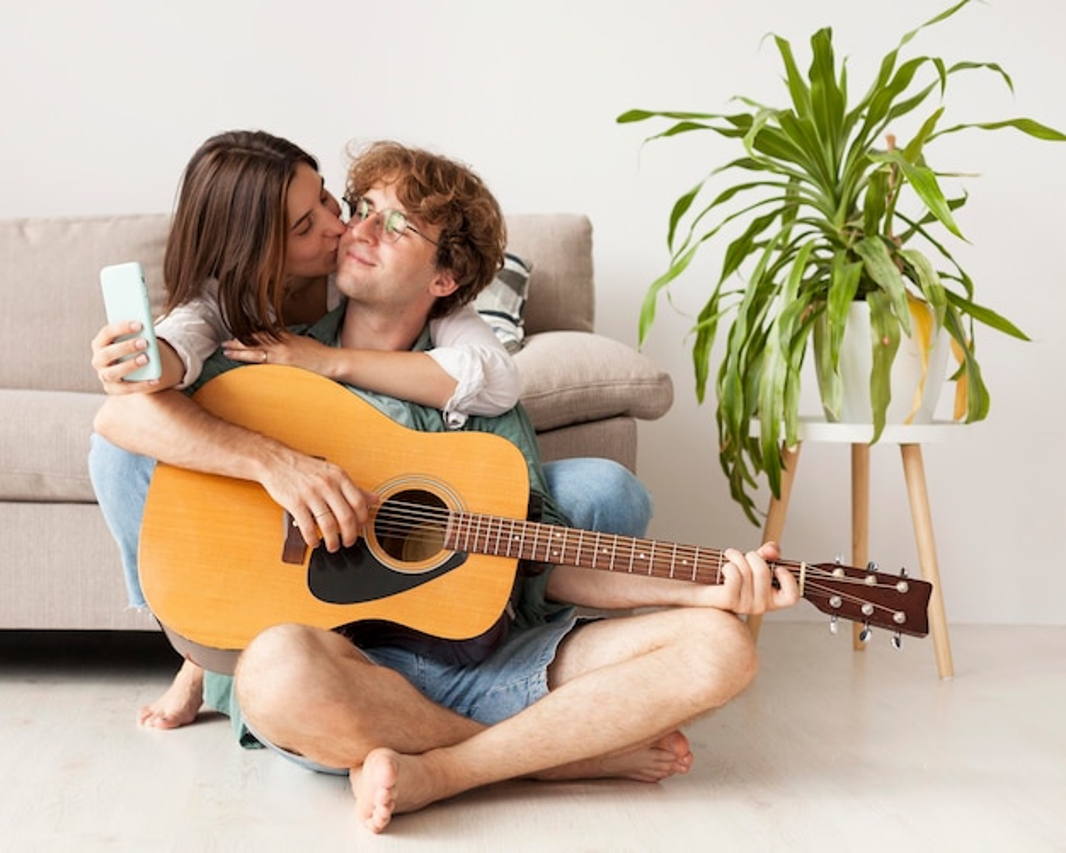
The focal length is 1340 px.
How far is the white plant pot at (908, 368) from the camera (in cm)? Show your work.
Opposite edges: (910, 300), (909, 424)
Physical size ≈ 22.2 cm
Size in pixels = √((910 − 909)² + (424 − 300)²) = 124 px
Depth = focal length × physical size / size in pixels = 1340 × 22.2 / 124 = 239.9 cm
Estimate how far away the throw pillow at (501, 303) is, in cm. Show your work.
Opposite edges: (516, 255), (508, 352)
Physical size ≈ 18.6 cm
Size in pixels = √((516 − 508)² + (352 − 255)²) = 97 px
Depth = focal length × physical size / size in pixels = 1340 × 18.6 / 97 = 256.9 cm
